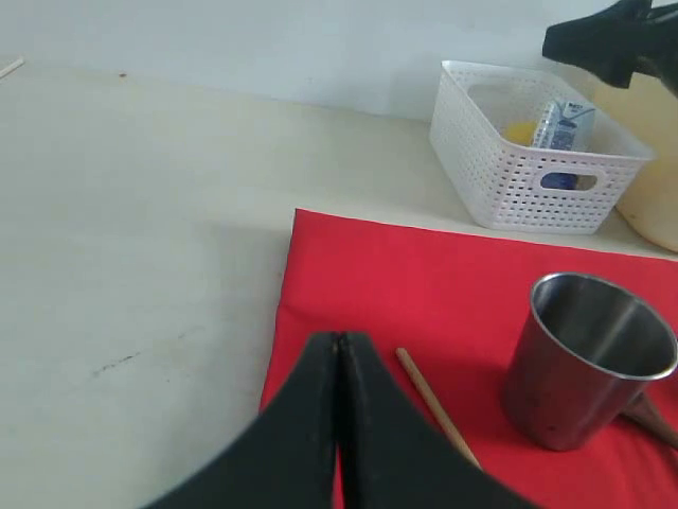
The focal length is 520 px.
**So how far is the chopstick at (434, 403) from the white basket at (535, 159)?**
234 millimeters.

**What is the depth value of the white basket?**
441 millimeters.

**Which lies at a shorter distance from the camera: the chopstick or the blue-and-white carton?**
The chopstick.

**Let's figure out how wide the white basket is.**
222 millimeters.

